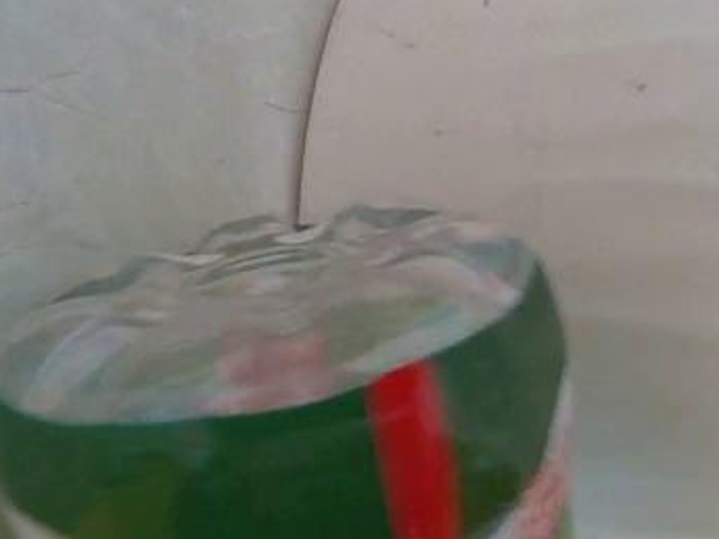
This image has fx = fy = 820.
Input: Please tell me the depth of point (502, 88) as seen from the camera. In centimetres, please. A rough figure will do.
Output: 13 centimetres
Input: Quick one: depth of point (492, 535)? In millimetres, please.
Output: 71 millimetres
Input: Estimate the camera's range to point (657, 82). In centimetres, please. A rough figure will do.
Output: 11 centimetres
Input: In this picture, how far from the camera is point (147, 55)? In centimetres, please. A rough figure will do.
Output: 12 centimetres
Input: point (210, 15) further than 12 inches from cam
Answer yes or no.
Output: No
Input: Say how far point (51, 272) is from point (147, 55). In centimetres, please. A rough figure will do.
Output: 4 centimetres
